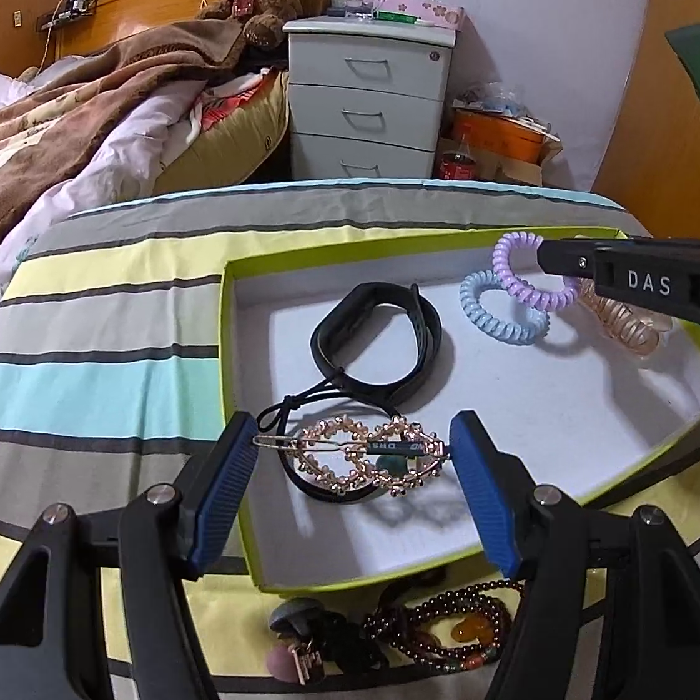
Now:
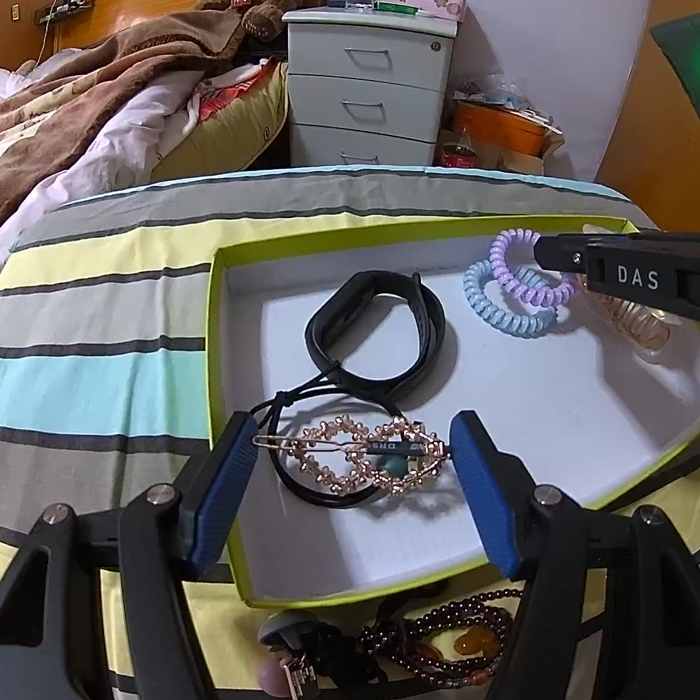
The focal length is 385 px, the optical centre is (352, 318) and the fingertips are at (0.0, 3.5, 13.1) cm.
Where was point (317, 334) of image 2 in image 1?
[322, 342]
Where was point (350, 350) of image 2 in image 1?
[352, 356]
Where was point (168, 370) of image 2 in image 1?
[180, 376]
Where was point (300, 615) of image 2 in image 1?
[307, 602]
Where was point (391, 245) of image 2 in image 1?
[392, 257]
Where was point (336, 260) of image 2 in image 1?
[340, 271]
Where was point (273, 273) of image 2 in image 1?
[279, 284]
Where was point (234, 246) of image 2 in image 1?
[242, 259]
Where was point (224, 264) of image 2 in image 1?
[233, 276]
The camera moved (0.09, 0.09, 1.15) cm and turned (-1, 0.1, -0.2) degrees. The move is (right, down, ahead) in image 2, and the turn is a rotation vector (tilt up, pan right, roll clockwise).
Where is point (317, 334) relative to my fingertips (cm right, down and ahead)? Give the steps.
In image 1: (322, 342)
Lens distortion: small
Without the rotation = (322, 342) rotated by (1, -0.1, 0.2) degrees = (321, 335)
Shift in x = 321 - 317 = 4 px, too small to triangulate
Estimated depth ~ 15.8 cm
Right of the camera = (x - centre x) * depth / focal length = (317 - 352) * 15.8 / 385 = -1.4 cm
Down from the camera = (y - centre y) * depth / focal length = (334 - 318) * 15.8 / 385 = 0.7 cm
From the fingertips = (right, down, depth) - fingertips = (-1.4, 0.7, 15.8) - (0.0, 3.5, 13.1) = (-1.4, -2.8, 2.7) cm
Between the fingers? no
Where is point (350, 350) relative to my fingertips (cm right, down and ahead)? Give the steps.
In image 1: (352, 356)
Lens distortion: small
Without the rotation = (352, 356) rotated by (1, -0.1, 0.2) degrees = (351, 349)
Shift in x = 351 - 350 = 1 px, too small to triangulate
Estimated depth ~ 17.2 cm
Right of the camera = (x - centre x) * depth / focal length = (350 - 352) * 17.2 / 385 = -0.1 cm
Down from the camera = (y - centre y) * depth / focal length = (350 - 318) * 17.2 / 385 = 1.4 cm
From the fingertips = (right, down, depth) - fingertips = (-0.1, 1.4, 17.2) - (0.0, 3.5, 13.1) = (-0.1, -2.1, 4.1) cm
Between the fingers? no
